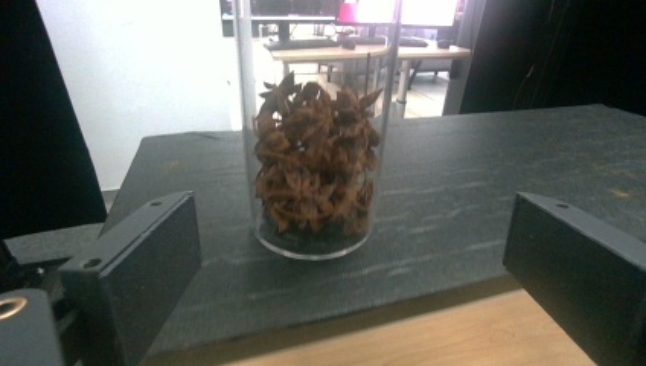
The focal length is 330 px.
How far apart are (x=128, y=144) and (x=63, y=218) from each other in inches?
15.58

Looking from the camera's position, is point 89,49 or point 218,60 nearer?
point 89,49

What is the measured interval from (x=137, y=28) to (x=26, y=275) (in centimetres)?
101.5

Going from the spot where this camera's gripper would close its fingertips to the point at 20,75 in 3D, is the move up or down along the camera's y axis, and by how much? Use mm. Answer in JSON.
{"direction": "up", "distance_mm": 325}

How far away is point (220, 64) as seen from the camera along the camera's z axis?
149.0 centimetres

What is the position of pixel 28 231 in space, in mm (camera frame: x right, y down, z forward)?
(-1041, 173, 1162)

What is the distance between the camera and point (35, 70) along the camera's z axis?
3.242 ft

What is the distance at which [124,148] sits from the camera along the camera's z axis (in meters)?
1.425

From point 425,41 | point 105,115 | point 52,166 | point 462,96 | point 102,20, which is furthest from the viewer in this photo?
point 425,41

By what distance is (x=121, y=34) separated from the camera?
1257mm

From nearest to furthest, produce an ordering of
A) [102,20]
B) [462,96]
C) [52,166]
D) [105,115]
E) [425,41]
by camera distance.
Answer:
1. [52,166]
2. [102,20]
3. [105,115]
4. [462,96]
5. [425,41]

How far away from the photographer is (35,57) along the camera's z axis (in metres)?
0.976

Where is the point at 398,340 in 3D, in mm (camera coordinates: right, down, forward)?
(79, 161, 335)

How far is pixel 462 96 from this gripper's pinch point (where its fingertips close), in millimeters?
1551

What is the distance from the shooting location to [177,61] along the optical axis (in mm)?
1398

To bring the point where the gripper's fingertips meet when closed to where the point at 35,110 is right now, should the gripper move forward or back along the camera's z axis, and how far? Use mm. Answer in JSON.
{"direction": "forward", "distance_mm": 914}

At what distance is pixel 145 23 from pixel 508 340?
150.8 cm

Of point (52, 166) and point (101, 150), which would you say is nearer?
point (52, 166)

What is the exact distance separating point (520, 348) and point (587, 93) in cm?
126.7

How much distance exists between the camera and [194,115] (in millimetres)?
1550

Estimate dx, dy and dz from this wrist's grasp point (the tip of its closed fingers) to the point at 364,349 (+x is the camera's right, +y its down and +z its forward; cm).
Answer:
(3.2, 15.9, 21.2)

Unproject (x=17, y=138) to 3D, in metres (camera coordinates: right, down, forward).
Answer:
(-0.956, -0.140, 1.031)

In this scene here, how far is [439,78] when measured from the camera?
13.978ft

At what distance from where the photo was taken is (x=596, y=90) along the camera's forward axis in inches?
46.43

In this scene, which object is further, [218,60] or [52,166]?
[218,60]

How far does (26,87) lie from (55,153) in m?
0.216

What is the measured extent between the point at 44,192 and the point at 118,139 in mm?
361
